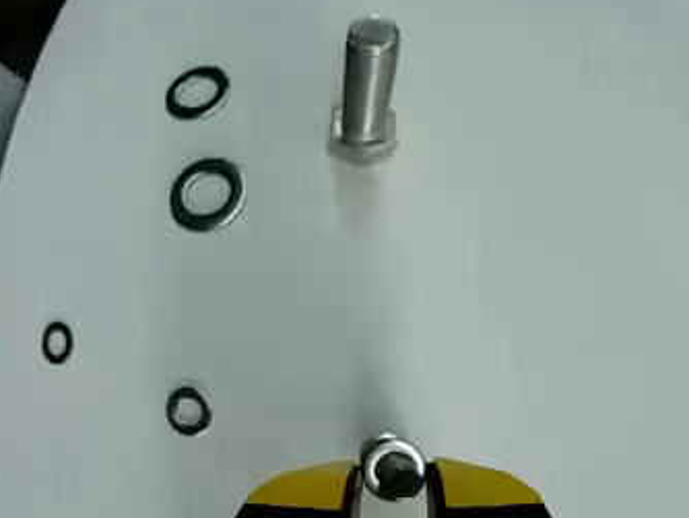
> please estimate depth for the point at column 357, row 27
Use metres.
0.138 m
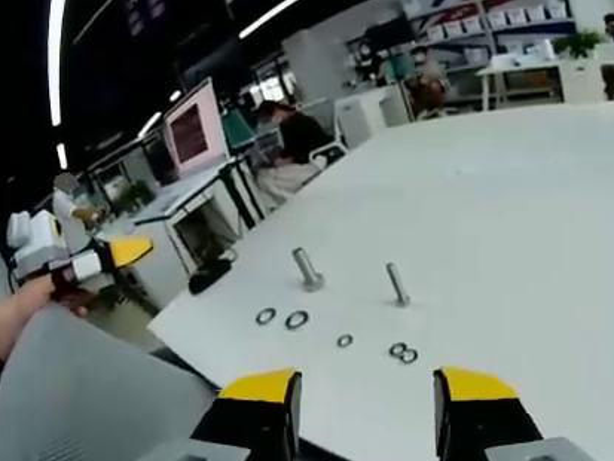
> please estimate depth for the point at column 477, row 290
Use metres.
0.318 m
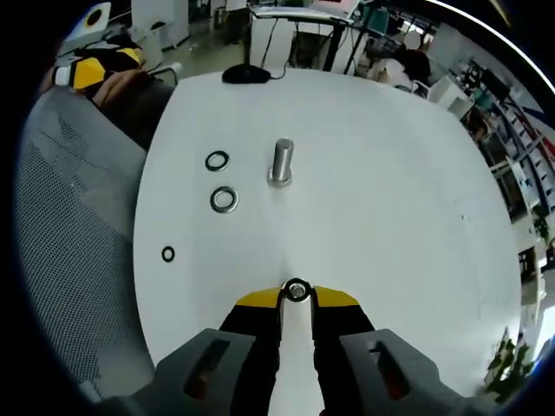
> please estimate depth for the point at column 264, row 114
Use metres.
0.296 m
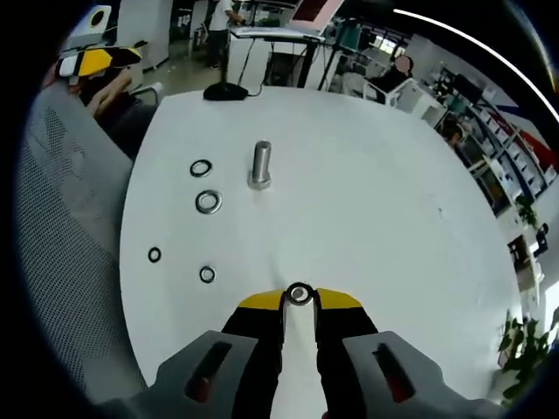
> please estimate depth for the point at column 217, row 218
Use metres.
0.215 m
